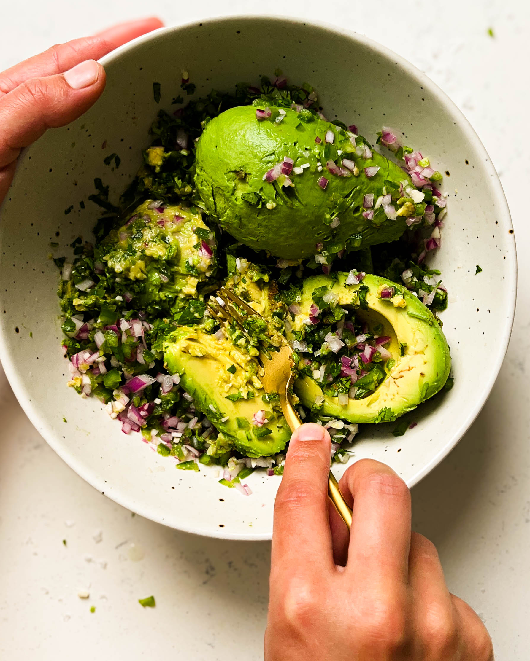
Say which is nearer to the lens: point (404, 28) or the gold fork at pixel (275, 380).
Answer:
The gold fork at pixel (275, 380) sits closer.
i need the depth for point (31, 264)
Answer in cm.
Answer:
Its depth is about 19.2 cm.
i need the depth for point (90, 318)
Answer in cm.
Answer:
Depth: 20.3 cm.
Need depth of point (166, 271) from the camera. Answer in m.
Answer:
I'd estimate 0.196 m.
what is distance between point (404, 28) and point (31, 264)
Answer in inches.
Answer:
Somewhere around 4.5 in.
